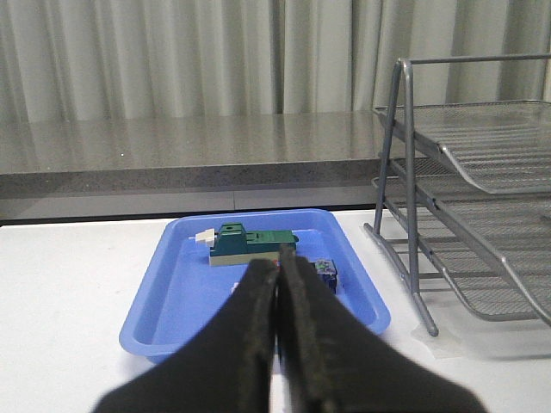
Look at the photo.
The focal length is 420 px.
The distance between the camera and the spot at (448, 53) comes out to 1.24 m.
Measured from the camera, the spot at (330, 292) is 0.09 m away.
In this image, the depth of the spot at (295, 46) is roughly 1.24 m.
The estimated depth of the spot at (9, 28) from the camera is 1.19 m.
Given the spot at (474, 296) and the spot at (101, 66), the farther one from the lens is the spot at (101, 66).
